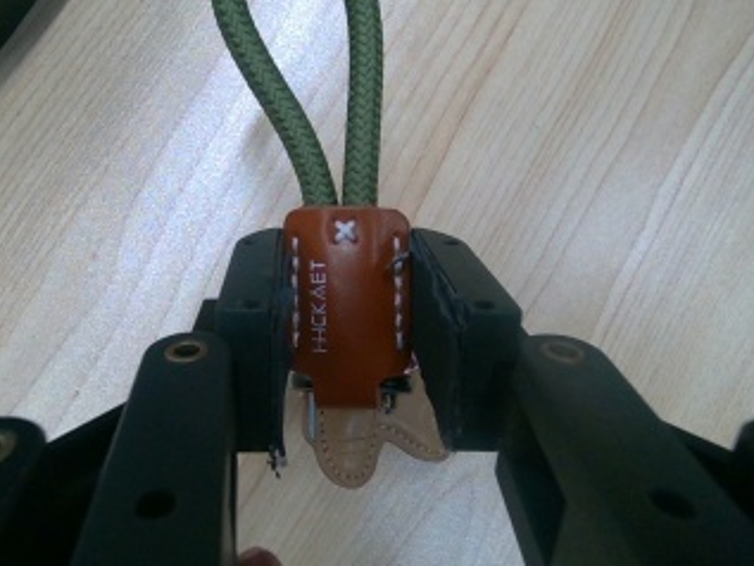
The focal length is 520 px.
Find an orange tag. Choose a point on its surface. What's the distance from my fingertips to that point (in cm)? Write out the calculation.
Where the fingertips would meet: at (336, 258), depth ~ 10.8 cm
Orange tag: at (346, 241), depth ~ 9.7 cm
Ahead = object depth - fingertip depth = 9.7 - 10.8 = -1.1 cm
Right of the fingertips ~ 0.1 cm
Down from the fingertips ~ -0.3 cm
Total distance = sqrt(ahead**2 + right**2 + down**2) = sqrt((-1.1)**2 + 0.1**2 + (-0.3)**2) = 1.1 cm
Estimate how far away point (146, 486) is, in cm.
5.4
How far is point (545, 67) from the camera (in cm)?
16.3
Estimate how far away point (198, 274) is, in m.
0.15
